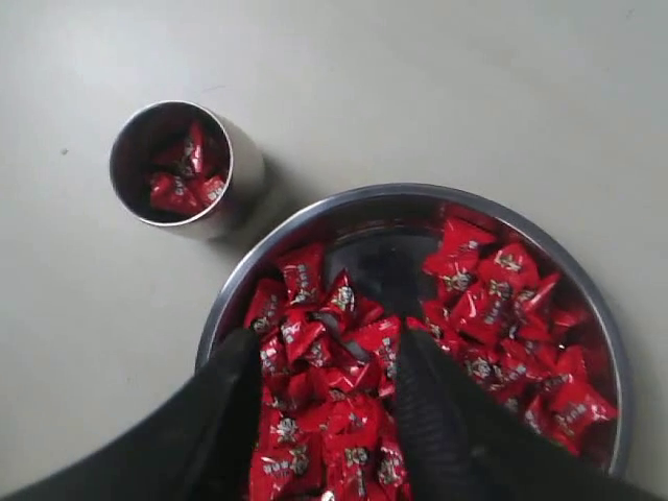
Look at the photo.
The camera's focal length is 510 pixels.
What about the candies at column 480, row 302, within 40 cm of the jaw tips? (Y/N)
Y.

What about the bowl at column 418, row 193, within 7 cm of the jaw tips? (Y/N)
N.

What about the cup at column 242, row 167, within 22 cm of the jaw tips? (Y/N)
Y.

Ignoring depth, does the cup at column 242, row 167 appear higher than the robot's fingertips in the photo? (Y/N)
Y.

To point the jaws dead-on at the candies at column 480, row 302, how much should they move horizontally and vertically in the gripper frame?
Right by 8.3 cm, down by 6.3 cm.

